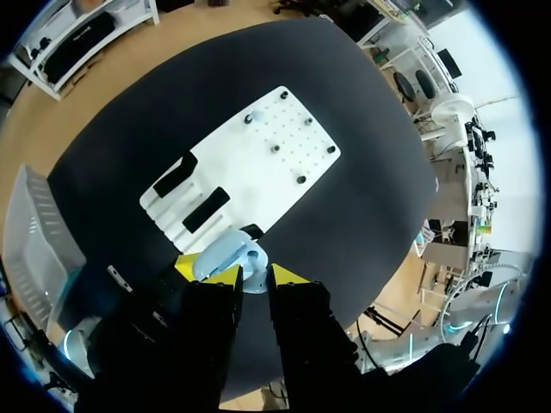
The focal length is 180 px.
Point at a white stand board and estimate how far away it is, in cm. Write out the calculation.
Pixel: (259, 161)
Endpoints: (206, 137), (277, 219)
Apparent size = √((277 - 206)² + (219 - 137)²) = 108 px
Physical size ≈ 15.8 cm
Distance from the camera = focal length × physical size / apparent size = 180 × 15.8 / 108 = 26.3 cm
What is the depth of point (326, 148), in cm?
29.0
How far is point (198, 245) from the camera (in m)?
0.24
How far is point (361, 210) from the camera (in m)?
0.31
